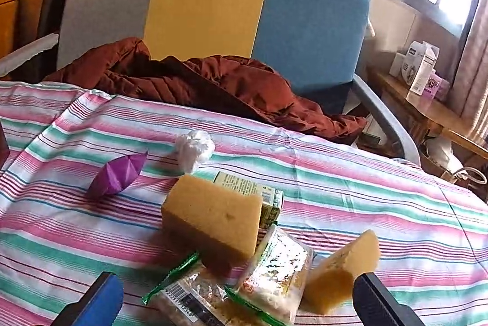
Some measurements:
**Question:** Sorting the white crumpled wrapper and the purple paper boat by pixel x in descending order, which comes first, the white crumpled wrapper or the purple paper boat?
**Answer:** the white crumpled wrapper

**Question:** Pushed sideways the short way to the frame's border, which border does the purple paper boat hit, right or left?
**Answer:** left

